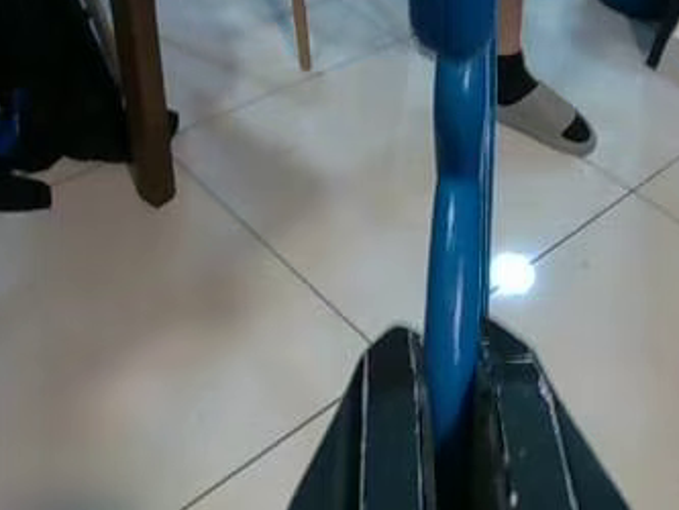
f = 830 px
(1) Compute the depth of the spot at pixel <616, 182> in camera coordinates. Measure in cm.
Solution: 132.5 centimetres.
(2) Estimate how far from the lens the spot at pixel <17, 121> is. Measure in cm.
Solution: 120.5 centimetres.
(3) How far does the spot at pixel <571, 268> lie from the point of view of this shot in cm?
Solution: 119.2 centimetres.
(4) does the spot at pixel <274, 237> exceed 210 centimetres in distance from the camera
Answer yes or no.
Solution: No.
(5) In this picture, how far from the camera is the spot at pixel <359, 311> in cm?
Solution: 111.6 centimetres.
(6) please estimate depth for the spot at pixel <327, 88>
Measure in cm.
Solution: 144.6 centimetres.
